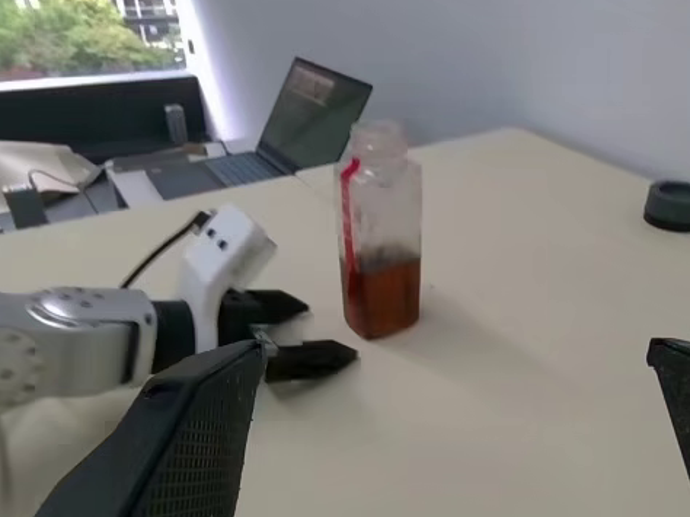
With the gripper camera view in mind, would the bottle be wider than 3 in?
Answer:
No.
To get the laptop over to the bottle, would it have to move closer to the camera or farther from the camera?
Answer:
Closer.
